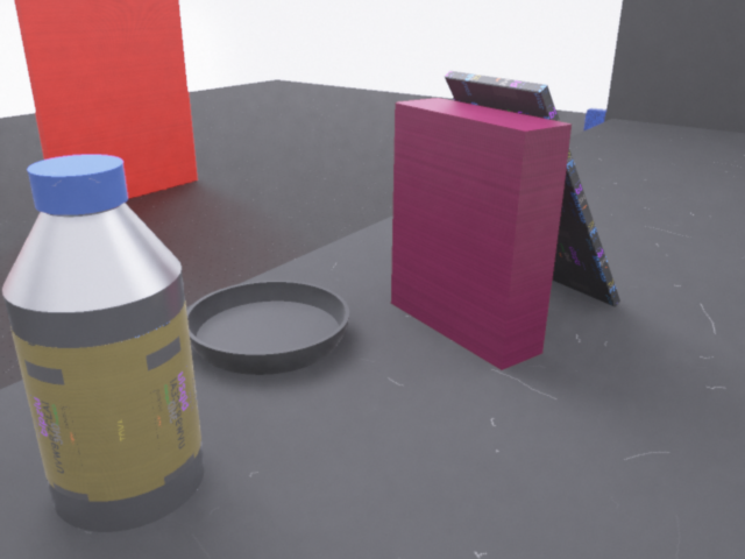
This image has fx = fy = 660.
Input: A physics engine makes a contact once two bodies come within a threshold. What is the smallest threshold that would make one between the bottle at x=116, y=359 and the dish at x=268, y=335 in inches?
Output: 2
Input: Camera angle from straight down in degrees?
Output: 66
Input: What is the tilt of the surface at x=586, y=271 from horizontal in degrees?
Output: 57
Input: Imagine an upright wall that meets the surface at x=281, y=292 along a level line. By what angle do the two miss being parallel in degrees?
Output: 20
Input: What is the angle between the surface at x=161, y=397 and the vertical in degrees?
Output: 0
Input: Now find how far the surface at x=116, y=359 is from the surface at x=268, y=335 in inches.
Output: 6
